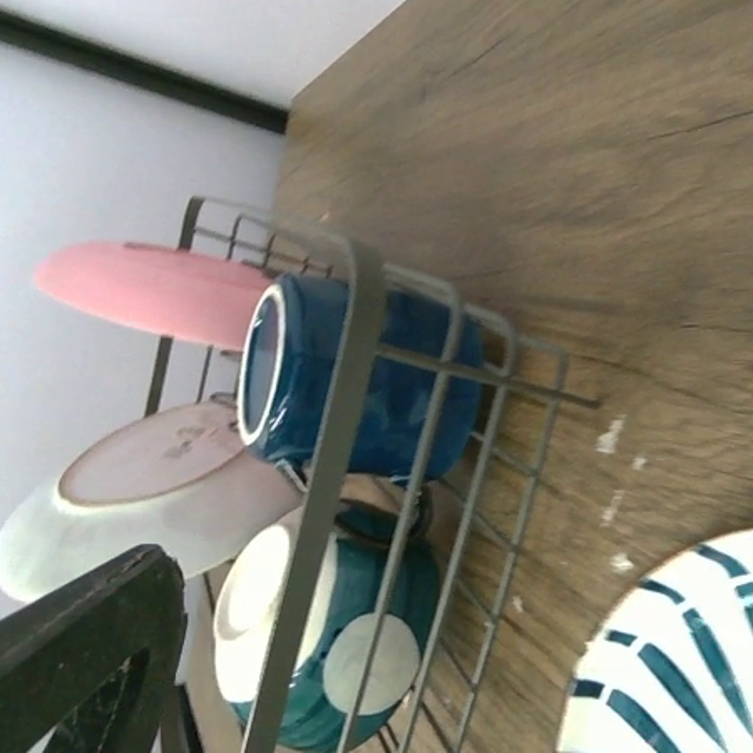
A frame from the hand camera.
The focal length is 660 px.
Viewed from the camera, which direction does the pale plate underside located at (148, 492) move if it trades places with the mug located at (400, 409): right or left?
right
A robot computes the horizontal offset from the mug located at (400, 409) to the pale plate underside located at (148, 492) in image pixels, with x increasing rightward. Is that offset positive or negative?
negative
